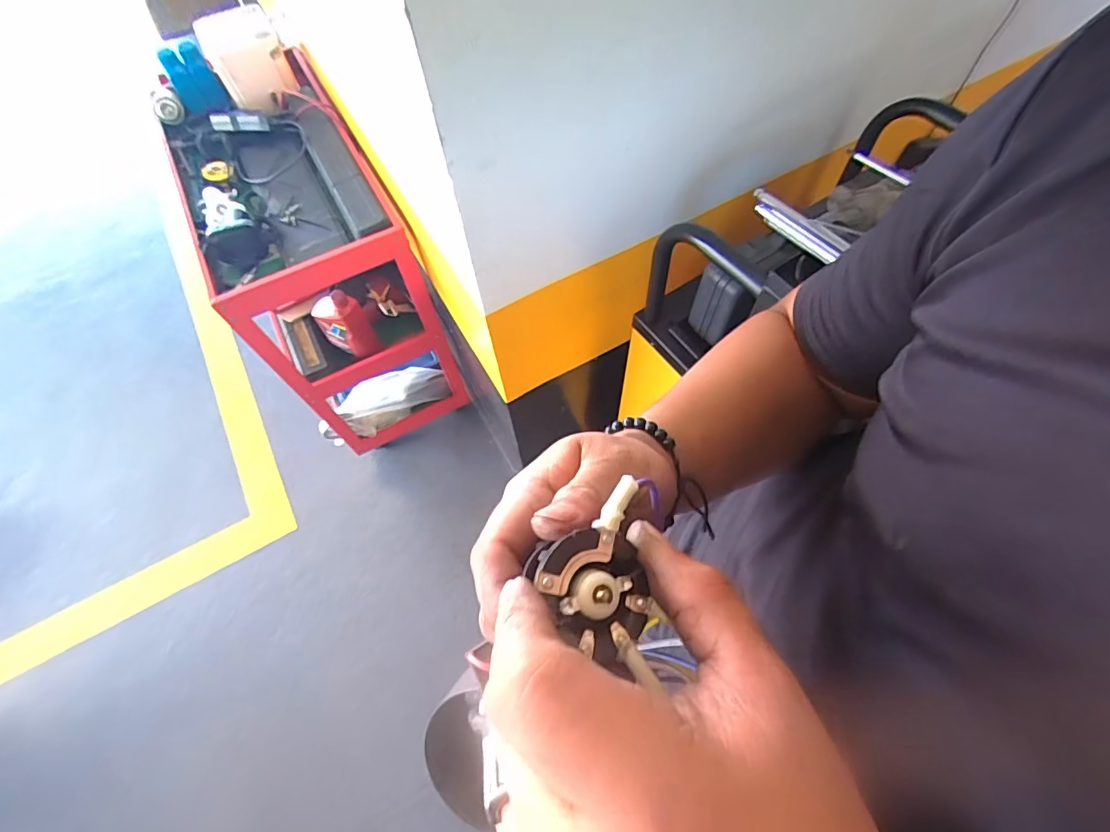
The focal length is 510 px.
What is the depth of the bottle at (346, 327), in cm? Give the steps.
Edge pixels: (327, 293), (370, 356)
True size ≈ 16.4 cm
Apparent size = √((370 − 327)² + (356 − 293)²) = 76 px
Depth = focal length × true size ÷ apparent size = 510 × 16.4 ÷ 76 = 110.1 cm
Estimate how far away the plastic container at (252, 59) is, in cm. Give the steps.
Edge pixels: (224, 10), (270, 114)
True size ≈ 24.2 cm
Apparent size = √((270 − 224)² + (114 − 10)²) = 114 px
Depth = focal length × true size ÷ apparent size = 510 × 24.2 ÷ 114 = 108.3 cm
